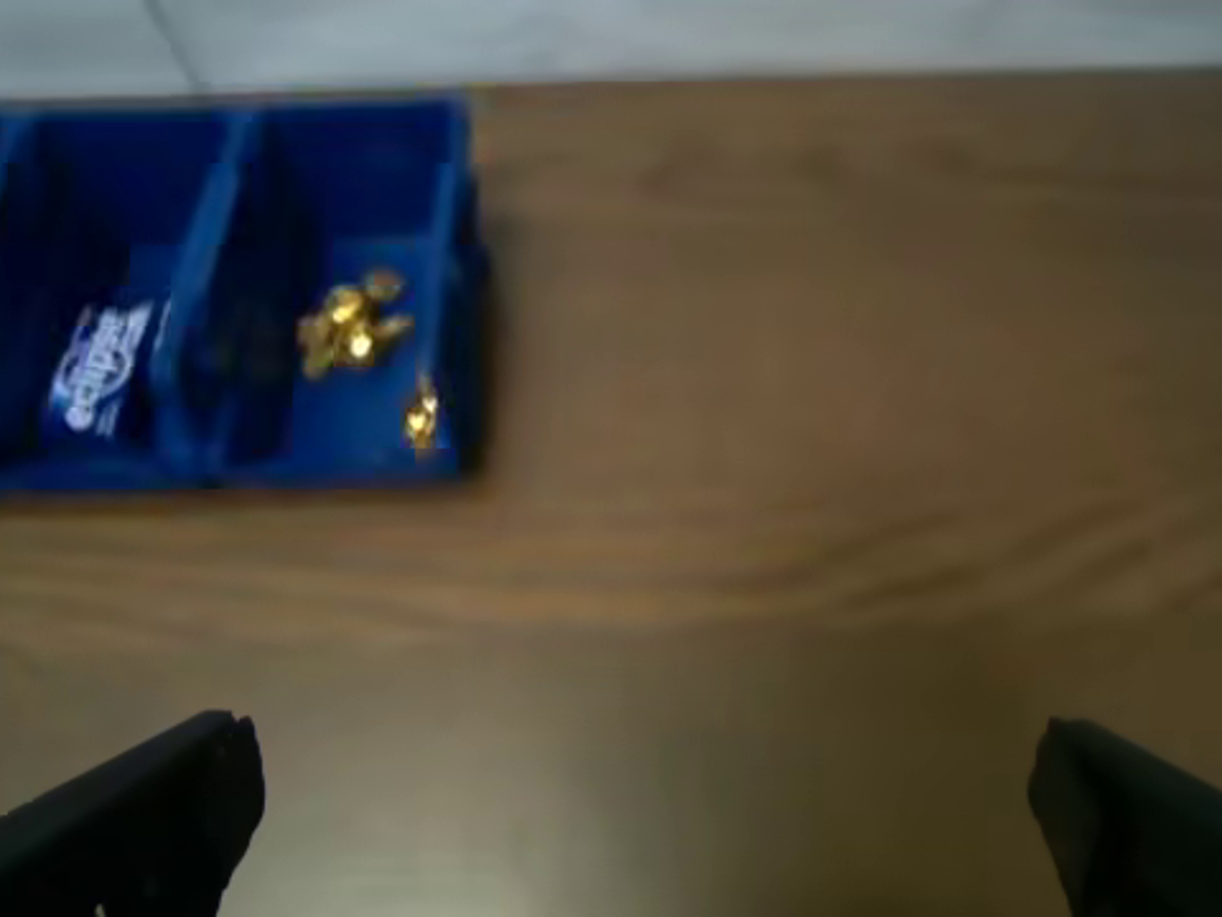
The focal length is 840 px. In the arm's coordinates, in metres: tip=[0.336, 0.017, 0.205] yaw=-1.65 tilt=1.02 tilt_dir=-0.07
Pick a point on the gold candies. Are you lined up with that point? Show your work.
Gold candies: pixel (355, 327)
Spot straight below the gripper: (660, 872)
Offset right in the image ~ -0.150 m
Offset up in the image ~ 0.228 m
Image right, in the arm's axes = (cos(yaw), sin(yaw)) = (cos(-1.65), sin(-1.65)) = (-0.079, -0.997)
Image up, in the arm's axes = (-sin(yaw), cos(yaw)) = (0.997, -0.079)
Move = offset right * image right + offset up * image up = -0.150 * (-0.079, -0.997) + 0.228 * (0.997, -0.079) = (0.239, 0.132) m
New position = tip + move = (0.336, 0.017) + (0.239, 0.132) = (0.575, 0.149) m
Length of the move = sqrt(0.239**2 + 0.132**2) = 0.273 m
Lined up (within 0.02 m)? 0.273 >= 0.02, so no
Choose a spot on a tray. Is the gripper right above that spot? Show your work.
Tray: pixel (456, 179)
Spot straight below the gripper: (660, 872)
Offset right in the image ~ -0.090 m
Offset up in the image ~ 0.248 m
Image right, in the arm's axes = (cos(yaw), sin(yaw)) = (cos(-1.65), sin(-1.65)) = (-0.079, -0.997)
Image up, in the arm's axes = (-sin(yaw), cos(yaw)) = (0.997, -0.079)
Move = offset right * image right + offset up * image up = -0.090 * (-0.079, -0.997) + 0.248 * (0.997, -0.079) = (0.254, 0.070) m
New position = tip + move = (0.336, 0.017) + (0.254, 0.070) = (0.590, 0.087) m
Length of the move = sqrt(0.254**2 + 0.070**2) = 0.263 m
Lined up (within 0.02 m)? 0.263 >= 0.02, so no
